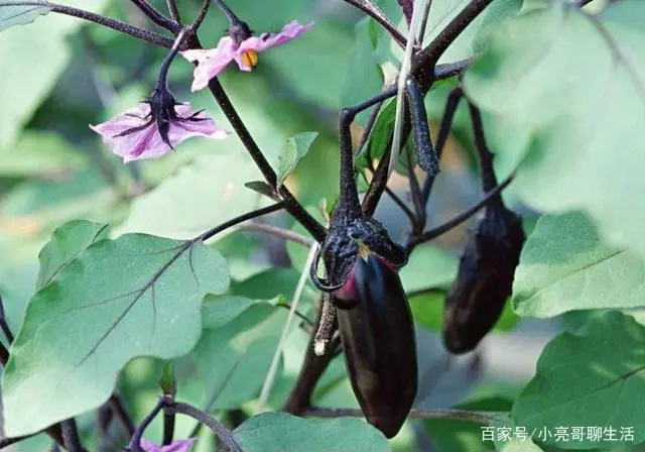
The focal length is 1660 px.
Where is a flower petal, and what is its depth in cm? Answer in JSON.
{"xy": [151, 132], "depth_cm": 65.0}
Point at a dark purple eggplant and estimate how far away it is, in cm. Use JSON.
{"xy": [379, 345], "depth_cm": 61.9}
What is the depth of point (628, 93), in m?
0.527
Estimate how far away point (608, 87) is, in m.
0.528
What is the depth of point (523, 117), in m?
0.529
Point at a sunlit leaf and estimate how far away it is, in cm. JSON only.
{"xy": [294, 153], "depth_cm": 63.9}
